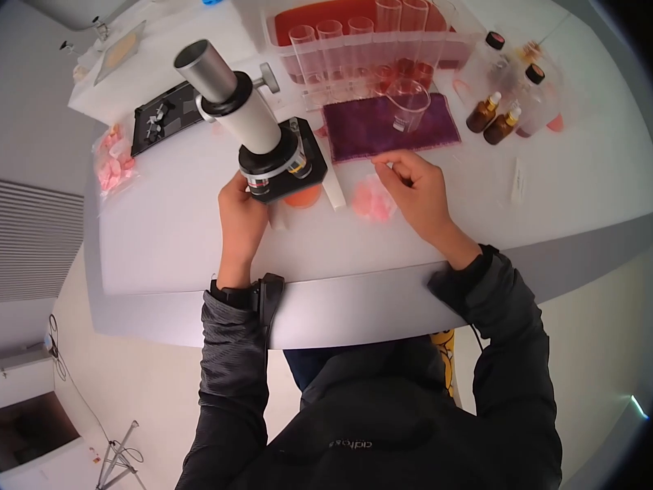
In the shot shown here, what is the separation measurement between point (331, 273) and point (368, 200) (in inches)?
4.45

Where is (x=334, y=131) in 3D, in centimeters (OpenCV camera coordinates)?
(1.4, -16.9, 34.7)

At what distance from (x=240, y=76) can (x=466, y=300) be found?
33.7 cm

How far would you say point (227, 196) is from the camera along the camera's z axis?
0.884ft

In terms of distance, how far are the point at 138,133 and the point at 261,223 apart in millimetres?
409

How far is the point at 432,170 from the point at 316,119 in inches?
8.00

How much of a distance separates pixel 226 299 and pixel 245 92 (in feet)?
0.758

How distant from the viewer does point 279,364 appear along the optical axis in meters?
0.597

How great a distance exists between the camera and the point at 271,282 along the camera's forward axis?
308 millimetres

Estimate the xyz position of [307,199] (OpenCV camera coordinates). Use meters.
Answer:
(-0.028, -0.065, 0.359)

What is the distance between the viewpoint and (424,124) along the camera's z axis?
1.098 feet

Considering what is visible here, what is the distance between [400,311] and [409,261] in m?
0.159

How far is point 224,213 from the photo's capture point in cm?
27.3

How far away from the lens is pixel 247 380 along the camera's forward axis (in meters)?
0.304

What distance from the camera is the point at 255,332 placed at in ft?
1.017

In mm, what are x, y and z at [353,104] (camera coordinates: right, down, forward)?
(46, -215, 343)

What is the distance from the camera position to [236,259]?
0.905 feet

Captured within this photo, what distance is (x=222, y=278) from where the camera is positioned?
28.6cm
